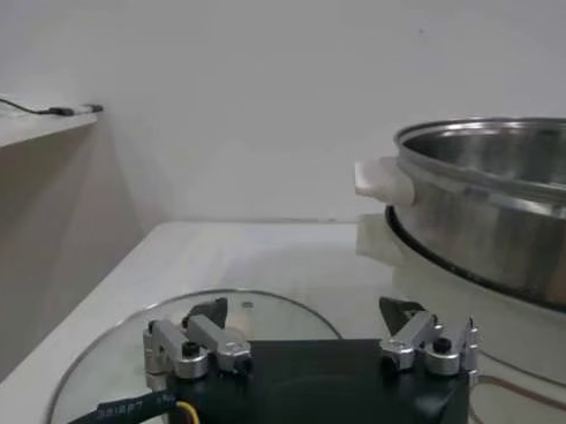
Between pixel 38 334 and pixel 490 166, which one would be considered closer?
pixel 490 166

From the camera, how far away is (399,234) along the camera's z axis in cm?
31.6

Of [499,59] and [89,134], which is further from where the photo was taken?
[89,134]

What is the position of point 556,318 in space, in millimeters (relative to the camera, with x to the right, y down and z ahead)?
(160, 63, 221)

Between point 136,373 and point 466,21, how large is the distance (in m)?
0.652

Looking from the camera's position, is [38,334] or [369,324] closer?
[369,324]

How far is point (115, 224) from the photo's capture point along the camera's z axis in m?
0.786

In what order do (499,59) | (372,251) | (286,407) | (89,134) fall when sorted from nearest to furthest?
1. (286,407)
2. (372,251)
3. (499,59)
4. (89,134)

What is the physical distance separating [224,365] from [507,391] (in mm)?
213

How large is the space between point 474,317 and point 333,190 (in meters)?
0.463

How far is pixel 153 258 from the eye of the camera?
618 millimetres

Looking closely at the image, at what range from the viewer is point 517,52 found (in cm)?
58.5

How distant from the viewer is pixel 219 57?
0.640 m

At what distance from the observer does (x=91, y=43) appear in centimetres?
65.4

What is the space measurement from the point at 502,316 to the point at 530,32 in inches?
20.69

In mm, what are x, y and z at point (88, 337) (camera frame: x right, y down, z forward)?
(-227, 146, 438)

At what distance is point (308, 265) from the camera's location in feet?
1.889

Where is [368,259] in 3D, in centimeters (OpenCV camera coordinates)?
(13.1, 7.3, 58.3)

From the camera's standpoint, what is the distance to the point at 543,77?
594 mm

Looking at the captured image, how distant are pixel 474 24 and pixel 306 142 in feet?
1.027

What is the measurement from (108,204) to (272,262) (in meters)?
0.393

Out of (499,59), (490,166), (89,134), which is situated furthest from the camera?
(89,134)

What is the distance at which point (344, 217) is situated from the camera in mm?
724
